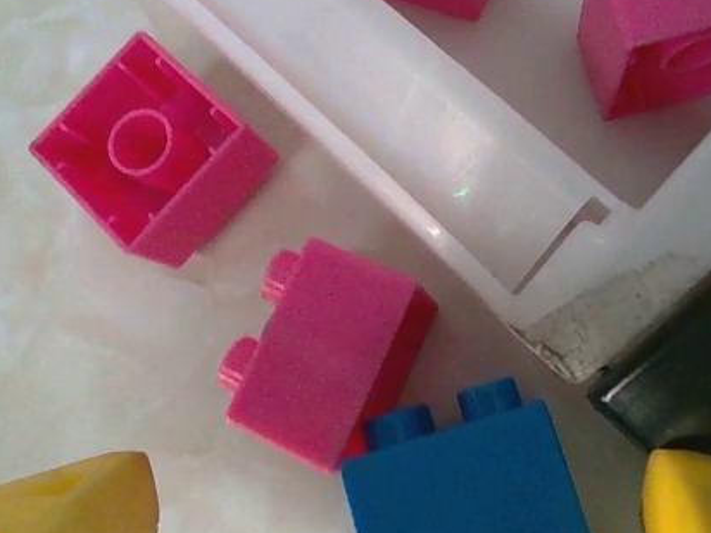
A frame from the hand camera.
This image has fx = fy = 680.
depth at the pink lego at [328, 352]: 10.5 cm
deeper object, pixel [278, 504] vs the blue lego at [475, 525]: Pixel [278, 504]
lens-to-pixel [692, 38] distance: 9.9 cm
